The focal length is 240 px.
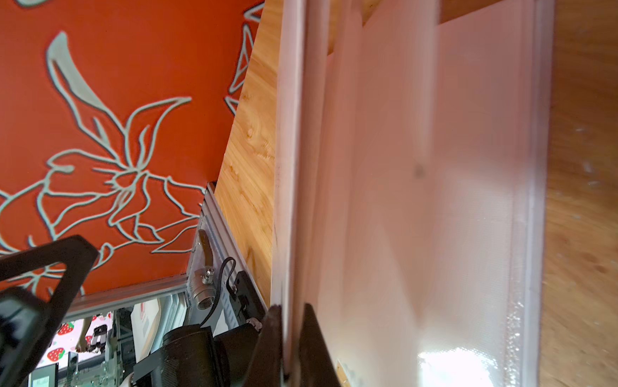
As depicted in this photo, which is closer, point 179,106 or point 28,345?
point 28,345

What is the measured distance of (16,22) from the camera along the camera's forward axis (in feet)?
0.786

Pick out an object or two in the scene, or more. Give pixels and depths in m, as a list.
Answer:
- pages (473, 159): 0.162 m

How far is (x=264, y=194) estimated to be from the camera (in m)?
0.340

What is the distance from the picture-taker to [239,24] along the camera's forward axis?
14.73 inches

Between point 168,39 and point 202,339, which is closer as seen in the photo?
point 202,339

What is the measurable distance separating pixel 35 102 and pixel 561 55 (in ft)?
1.709

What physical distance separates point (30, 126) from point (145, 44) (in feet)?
0.615

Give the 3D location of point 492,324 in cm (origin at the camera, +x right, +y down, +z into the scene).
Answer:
(11.3, 7.5, 16.0)

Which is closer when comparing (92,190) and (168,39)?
(168,39)

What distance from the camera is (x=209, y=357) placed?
277 millimetres

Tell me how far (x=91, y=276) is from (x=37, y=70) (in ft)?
1.274

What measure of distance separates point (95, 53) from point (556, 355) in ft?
1.676

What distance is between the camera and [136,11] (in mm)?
294

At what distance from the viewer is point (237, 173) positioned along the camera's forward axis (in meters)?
0.402

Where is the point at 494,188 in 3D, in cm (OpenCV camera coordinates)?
(11.3, -0.3, 15.5)

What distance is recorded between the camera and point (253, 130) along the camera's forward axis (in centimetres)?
36.0

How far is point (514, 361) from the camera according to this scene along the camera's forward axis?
0.152 metres
